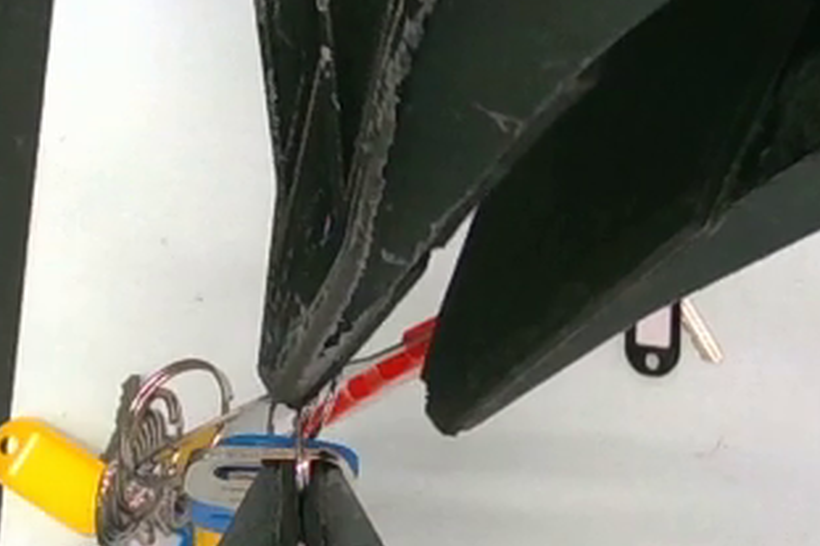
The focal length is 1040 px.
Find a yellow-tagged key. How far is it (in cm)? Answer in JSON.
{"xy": [38, 462], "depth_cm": 31.9}
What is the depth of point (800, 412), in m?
0.394
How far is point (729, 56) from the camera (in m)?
0.097
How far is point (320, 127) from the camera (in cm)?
10.6
